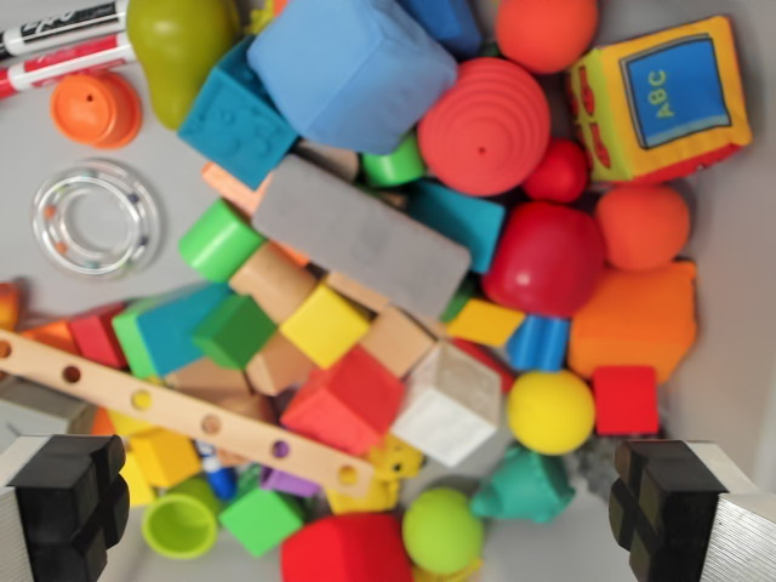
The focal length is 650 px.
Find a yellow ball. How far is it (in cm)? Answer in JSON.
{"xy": [551, 412], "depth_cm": 43.0}
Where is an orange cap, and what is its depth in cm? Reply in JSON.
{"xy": [95, 109], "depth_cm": 39.2}
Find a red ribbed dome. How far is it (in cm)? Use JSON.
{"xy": [484, 126], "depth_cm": 35.2}
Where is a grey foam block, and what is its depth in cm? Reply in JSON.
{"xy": [360, 235], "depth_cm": 37.3}
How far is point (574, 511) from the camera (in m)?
0.502
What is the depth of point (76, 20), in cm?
39.0
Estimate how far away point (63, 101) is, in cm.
39.1
